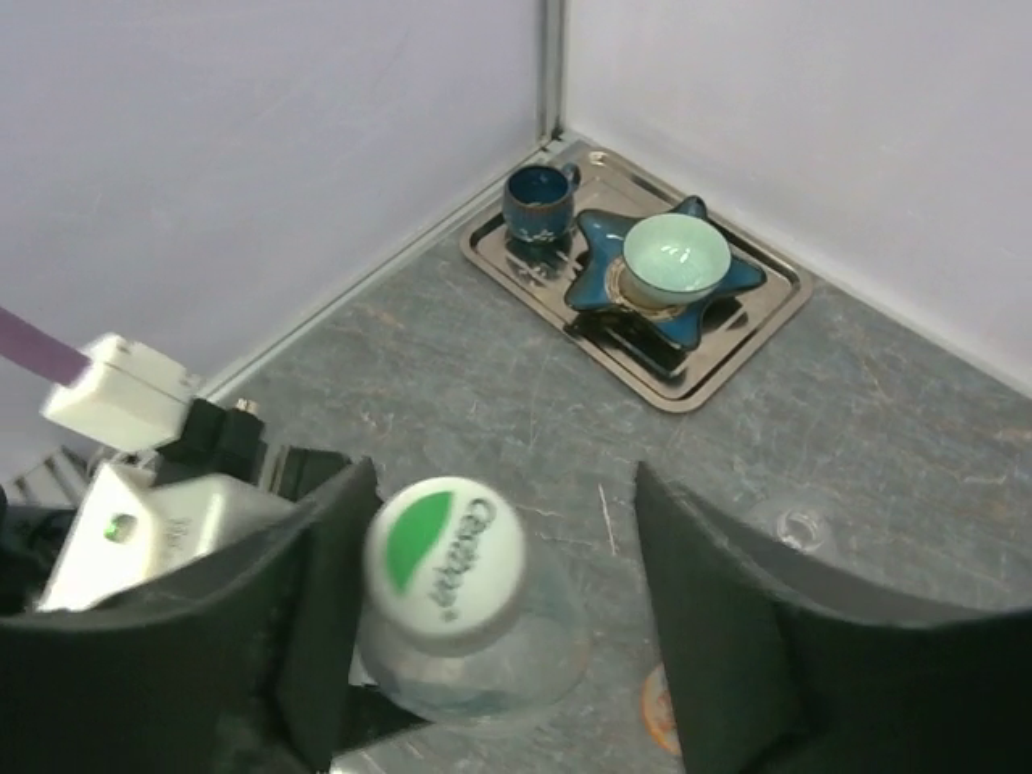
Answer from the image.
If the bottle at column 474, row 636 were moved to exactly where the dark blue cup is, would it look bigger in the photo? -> no
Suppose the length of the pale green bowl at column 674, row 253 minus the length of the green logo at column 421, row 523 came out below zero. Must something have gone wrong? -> yes
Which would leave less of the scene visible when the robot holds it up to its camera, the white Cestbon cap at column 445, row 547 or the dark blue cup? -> the dark blue cup
